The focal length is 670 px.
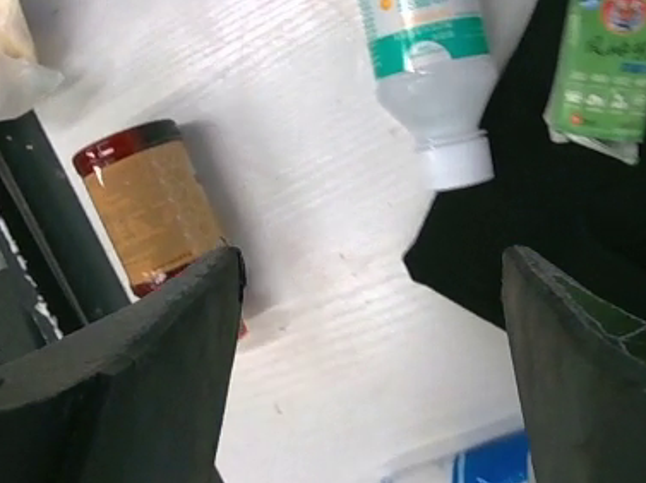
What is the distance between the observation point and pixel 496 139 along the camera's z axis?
10.03 inches

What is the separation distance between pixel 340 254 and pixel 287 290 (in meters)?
0.031

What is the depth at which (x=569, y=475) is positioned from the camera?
9.9 centimetres

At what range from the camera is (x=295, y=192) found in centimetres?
29.6

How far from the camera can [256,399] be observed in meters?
0.325

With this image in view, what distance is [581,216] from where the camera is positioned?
24.5cm

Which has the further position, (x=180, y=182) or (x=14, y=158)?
(x=14, y=158)

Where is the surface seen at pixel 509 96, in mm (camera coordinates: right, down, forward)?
(72, -56, 251)

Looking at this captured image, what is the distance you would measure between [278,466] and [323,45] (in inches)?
7.76

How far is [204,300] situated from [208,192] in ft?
0.644

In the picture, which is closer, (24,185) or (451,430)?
(451,430)

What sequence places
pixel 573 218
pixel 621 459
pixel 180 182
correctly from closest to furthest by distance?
pixel 621 459
pixel 573 218
pixel 180 182

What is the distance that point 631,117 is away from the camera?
220 mm

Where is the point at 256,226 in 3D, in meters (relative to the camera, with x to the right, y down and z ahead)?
(-0.030, -0.007, 0.305)

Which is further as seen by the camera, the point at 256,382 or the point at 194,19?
the point at 256,382

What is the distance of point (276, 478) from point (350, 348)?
0.078 meters

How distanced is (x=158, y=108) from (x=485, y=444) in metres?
0.207

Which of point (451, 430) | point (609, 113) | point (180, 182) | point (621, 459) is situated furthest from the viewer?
point (451, 430)

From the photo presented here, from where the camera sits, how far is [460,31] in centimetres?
22.4

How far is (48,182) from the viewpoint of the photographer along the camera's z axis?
1.094 ft

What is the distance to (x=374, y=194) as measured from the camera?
287 millimetres

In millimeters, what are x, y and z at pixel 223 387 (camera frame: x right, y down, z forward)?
(-19, 28, 133)

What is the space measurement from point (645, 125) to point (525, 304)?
0.448 feet
